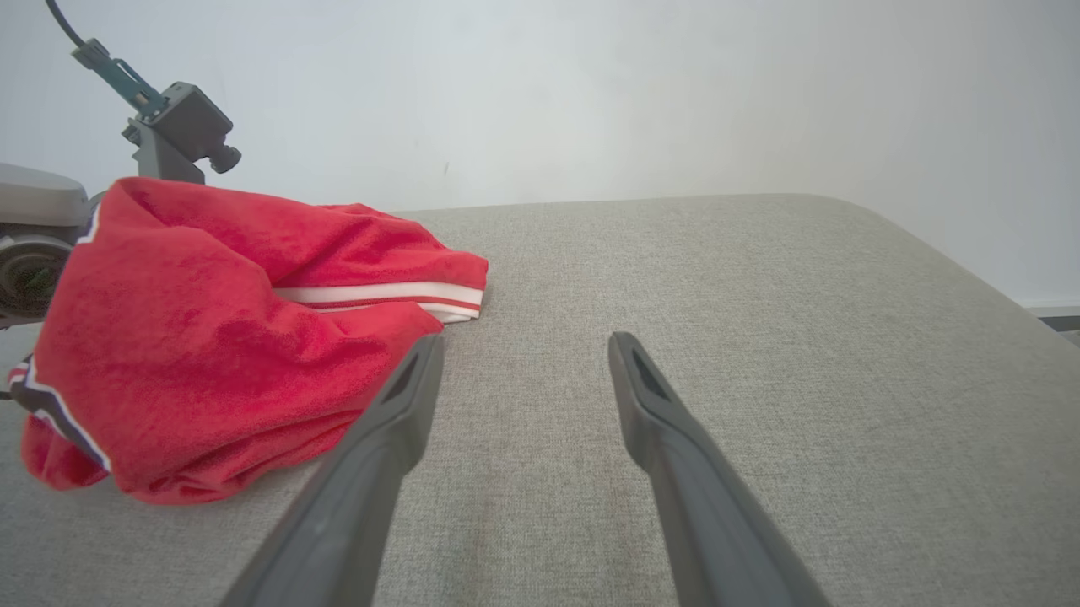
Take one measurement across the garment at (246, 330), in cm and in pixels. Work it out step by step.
True size ~ 13.2 cm
Opposite edges: (226, 495), (264, 195)
Apparent size = sqrt((264 - 226)**2 + (495 - 195)**2) = 302 px
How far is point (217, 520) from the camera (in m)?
0.169
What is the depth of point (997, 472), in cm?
17.1
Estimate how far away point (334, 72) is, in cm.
49.6
